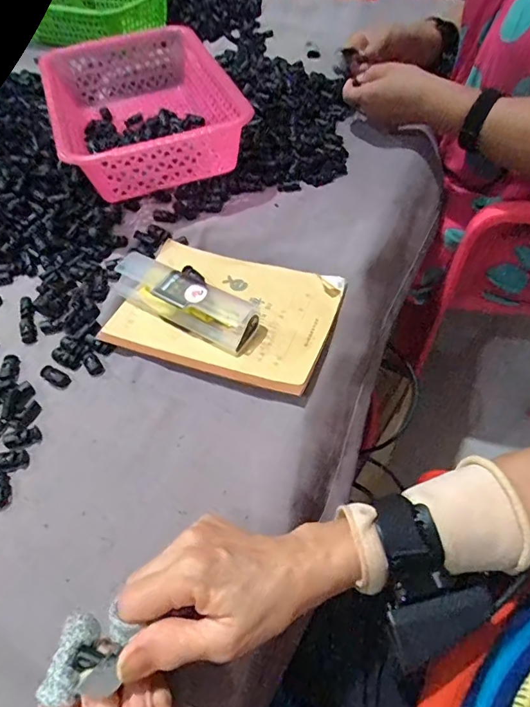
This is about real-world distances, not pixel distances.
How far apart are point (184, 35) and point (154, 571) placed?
664 millimetres

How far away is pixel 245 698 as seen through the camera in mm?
303

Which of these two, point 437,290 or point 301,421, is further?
point 437,290

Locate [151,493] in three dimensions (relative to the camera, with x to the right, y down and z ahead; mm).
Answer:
(-88, 108, 362)

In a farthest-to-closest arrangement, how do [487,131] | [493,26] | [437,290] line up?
[437,290], [487,131], [493,26]

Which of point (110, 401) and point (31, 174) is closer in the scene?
point (110, 401)

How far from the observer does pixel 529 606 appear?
0.318 metres

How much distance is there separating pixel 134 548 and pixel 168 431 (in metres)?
0.093

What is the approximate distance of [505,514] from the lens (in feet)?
0.938

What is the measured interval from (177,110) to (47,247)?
0.288 metres

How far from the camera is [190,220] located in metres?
0.532

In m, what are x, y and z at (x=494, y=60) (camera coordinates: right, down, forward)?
(0.270, -0.344, 0.522)

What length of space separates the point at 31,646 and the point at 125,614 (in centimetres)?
9.5

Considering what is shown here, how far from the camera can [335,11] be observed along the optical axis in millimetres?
898

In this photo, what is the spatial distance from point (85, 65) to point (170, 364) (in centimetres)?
49.4

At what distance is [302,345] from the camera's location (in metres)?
0.421

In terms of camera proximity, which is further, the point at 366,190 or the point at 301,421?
the point at 366,190

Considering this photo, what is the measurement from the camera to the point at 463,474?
0.313m

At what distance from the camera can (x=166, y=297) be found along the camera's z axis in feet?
1.396

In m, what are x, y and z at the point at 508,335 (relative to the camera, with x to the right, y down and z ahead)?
(0.438, -0.033, 0.816)

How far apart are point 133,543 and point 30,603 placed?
74mm

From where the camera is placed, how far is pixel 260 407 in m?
0.398

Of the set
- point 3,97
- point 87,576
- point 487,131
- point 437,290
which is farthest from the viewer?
point 437,290
